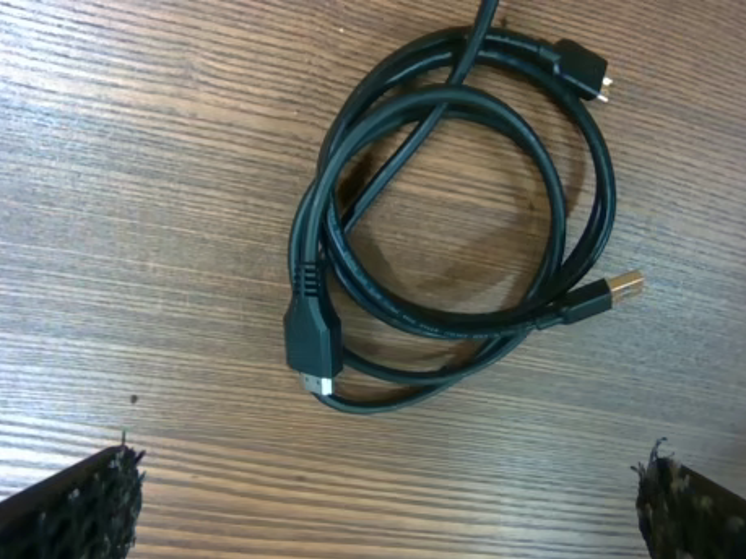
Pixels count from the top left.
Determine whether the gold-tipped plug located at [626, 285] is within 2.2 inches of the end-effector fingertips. No
